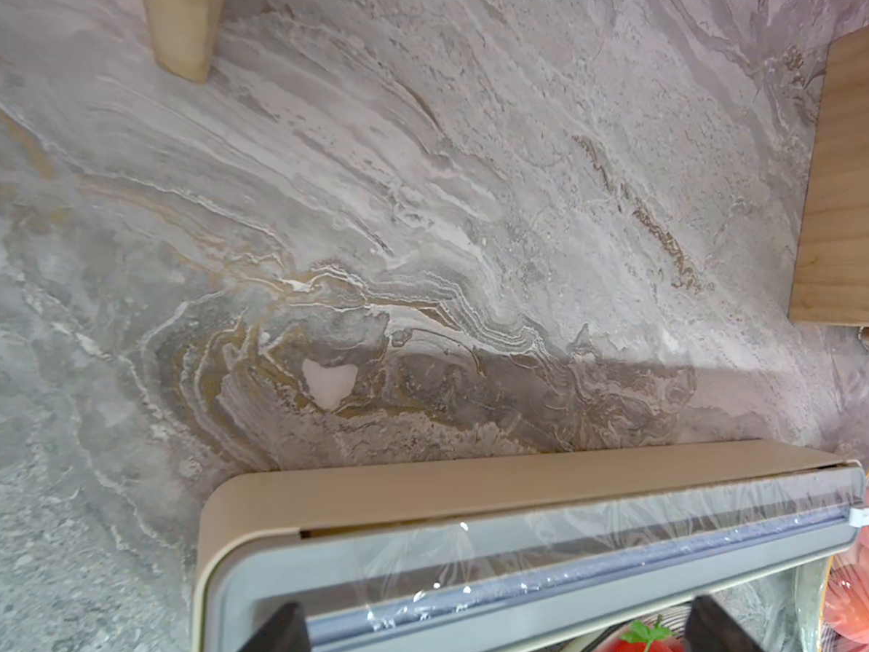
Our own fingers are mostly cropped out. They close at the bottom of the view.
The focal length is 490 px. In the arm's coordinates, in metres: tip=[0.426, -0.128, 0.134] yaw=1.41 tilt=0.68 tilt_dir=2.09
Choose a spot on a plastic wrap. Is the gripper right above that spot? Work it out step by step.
Plastic wrap: pixel (429, 599)
Spot straight below the gripper: (381, 501)
Error right in the picture ≈ 0.009 m
Error up in the picture ≈ -0.027 m
Picture right, in the arm's axes = (cos(yaw), sin(yaw)) = (cos(1.41), sin(1.41)) = (0.160, 0.987)
Picture up, in the arm's axes = (-sin(yaw), cos(yaw)) = (-0.987, 0.160)
Move = error right * picture right + error up * picture up = 0.009 * (0.160, 0.987) + (-0.027) * (-0.987, 0.160) = (0.028, 0.005) m
Target = tip + move = (0.426, -0.128) + (0.028, 0.005) = (0.454, -0.123) m
Distance to move = sqrt(0.028^2 + 0.005^2) = 0.028 m
Lined up (within 0.02 m)? 0.028 >= 0.02, so no
